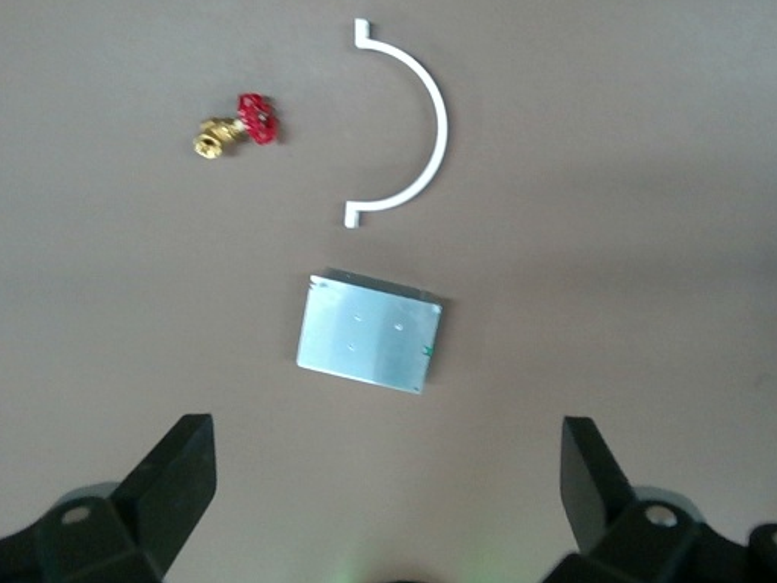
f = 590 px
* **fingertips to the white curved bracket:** 42.6 cm.
